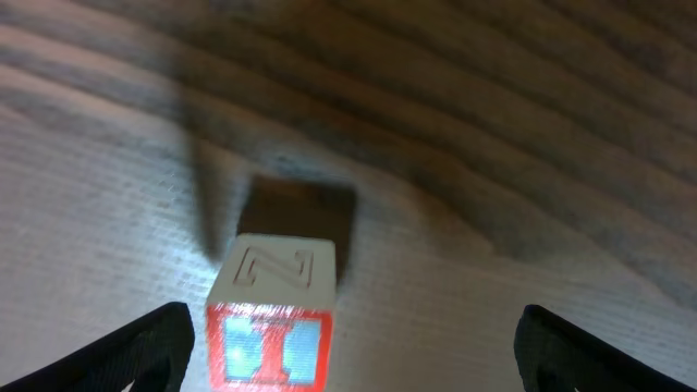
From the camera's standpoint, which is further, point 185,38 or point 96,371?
point 185,38

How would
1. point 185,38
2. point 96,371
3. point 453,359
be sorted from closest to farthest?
point 96,371 < point 185,38 < point 453,359

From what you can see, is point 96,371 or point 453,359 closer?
point 96,371

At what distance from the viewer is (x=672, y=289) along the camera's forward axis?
0.124 m

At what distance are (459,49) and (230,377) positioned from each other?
3.87 inches

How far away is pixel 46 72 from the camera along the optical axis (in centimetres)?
8.3

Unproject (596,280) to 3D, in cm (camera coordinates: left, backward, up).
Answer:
(-8.4, -12.0, -2.9)

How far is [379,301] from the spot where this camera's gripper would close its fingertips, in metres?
0.025

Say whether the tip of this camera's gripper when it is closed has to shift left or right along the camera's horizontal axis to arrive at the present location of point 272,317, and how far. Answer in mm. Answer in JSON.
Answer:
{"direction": "left", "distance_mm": 17}

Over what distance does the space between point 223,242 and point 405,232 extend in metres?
0.055

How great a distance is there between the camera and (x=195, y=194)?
99 millimetres

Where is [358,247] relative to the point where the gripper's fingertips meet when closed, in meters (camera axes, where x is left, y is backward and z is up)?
(-0.003, -0.014, 0.018)

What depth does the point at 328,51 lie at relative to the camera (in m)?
0.085

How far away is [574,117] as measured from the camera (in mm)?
95

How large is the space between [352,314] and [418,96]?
0.242 feet

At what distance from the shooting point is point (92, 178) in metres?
0.095

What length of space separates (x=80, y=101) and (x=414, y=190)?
89 mm

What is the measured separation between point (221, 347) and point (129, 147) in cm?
5.7

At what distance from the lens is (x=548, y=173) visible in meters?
0.102

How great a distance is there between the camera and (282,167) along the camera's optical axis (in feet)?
0.317

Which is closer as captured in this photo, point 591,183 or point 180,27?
point 180,27

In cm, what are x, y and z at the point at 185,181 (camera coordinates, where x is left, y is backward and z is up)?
(4.6, -9.7, 0.4)

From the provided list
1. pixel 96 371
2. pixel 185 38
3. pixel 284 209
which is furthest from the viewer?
pixel 284 209

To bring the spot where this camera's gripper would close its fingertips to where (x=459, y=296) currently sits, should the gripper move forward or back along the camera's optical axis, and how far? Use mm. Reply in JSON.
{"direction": "forward", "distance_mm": 24}

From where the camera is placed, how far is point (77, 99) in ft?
0.283

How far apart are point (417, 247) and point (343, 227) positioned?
0.024 meters

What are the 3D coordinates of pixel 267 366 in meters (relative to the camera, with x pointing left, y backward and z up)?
(0.020, -0.085, -0.041)
